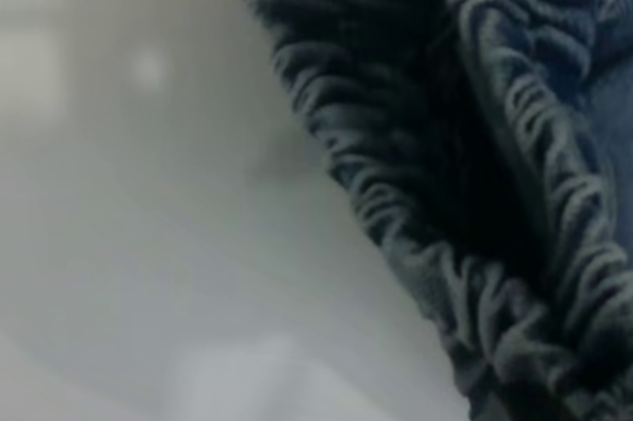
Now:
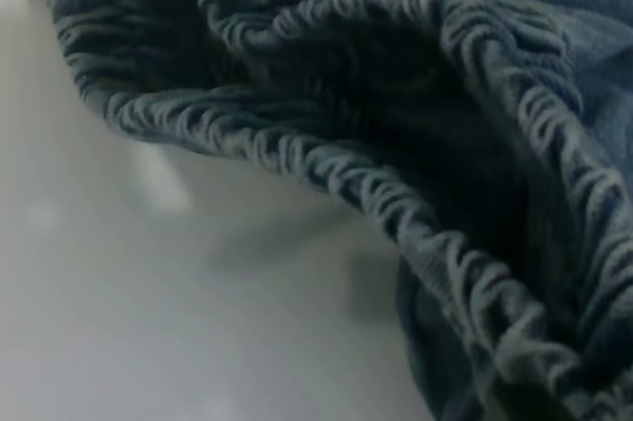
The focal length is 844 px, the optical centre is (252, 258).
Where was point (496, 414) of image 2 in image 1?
on the gripper
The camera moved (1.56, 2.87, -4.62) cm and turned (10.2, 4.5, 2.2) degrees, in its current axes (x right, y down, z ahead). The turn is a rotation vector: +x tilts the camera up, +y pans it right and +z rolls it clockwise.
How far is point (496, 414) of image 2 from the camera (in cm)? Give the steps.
Same point in image 1: it moves with the camera, so can't triangulate
Depth by eye ≈ 11.7 cm
